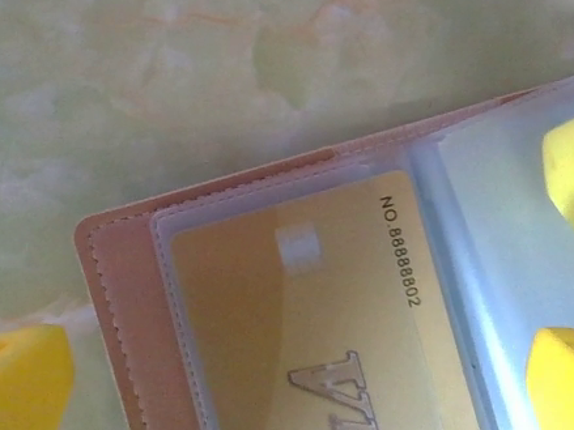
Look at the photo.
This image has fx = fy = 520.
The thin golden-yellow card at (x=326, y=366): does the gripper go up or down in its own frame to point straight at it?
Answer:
down
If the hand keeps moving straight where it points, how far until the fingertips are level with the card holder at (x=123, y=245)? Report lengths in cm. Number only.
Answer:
2
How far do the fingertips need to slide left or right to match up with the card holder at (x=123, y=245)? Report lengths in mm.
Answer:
39 left
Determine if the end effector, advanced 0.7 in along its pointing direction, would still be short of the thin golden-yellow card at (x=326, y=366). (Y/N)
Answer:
N
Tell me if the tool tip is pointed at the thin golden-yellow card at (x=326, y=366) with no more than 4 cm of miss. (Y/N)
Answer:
Y
